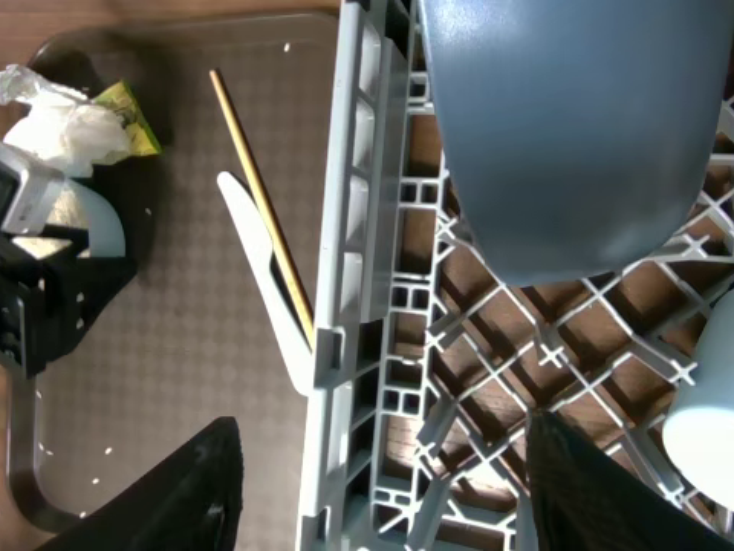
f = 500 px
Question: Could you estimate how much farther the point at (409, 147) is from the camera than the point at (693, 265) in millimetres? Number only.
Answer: 51

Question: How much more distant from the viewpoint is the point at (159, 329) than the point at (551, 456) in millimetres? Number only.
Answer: 308

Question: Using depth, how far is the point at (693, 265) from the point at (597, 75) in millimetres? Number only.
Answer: 236

